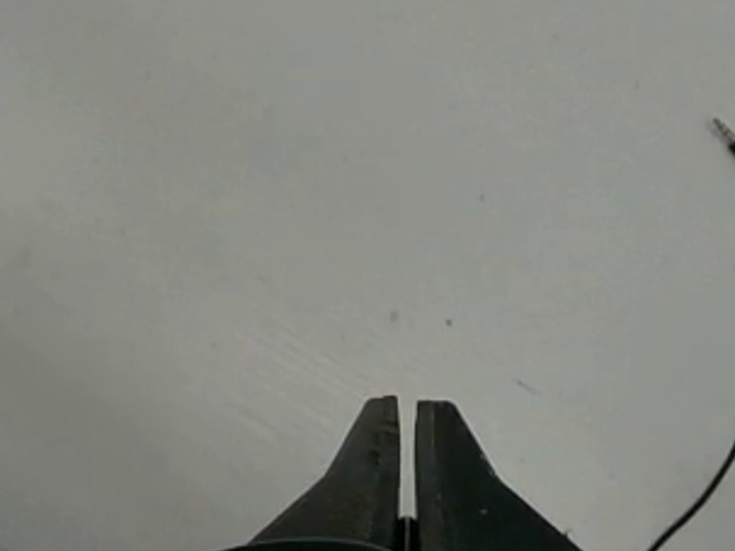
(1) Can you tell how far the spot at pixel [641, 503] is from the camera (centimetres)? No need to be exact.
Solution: Its depth is about 39 centimetres.
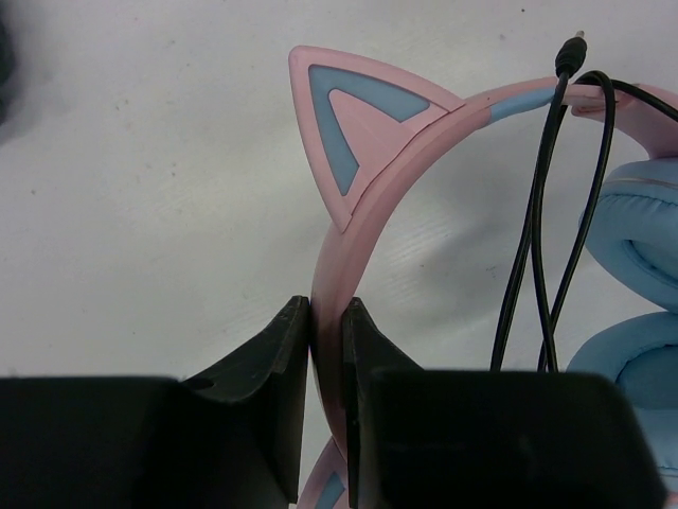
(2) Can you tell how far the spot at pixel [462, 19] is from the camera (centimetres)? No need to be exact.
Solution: Its depth is about 29 centimetres.
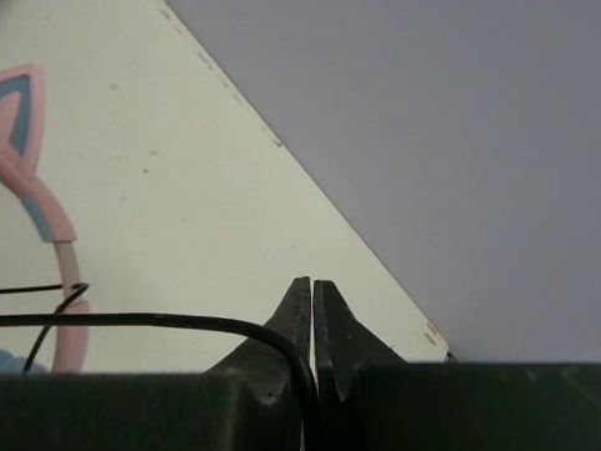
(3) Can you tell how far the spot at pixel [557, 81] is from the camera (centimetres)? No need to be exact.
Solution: Its depth is about 51 centimetres.
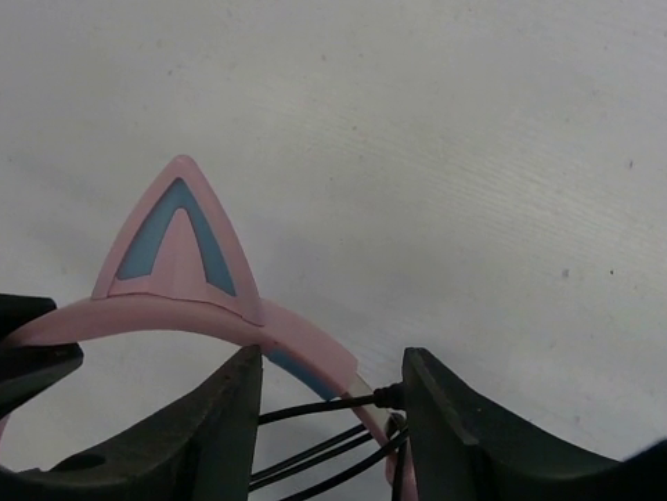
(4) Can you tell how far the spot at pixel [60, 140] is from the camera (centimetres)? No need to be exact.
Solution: Its depth is about 35 centimetres.
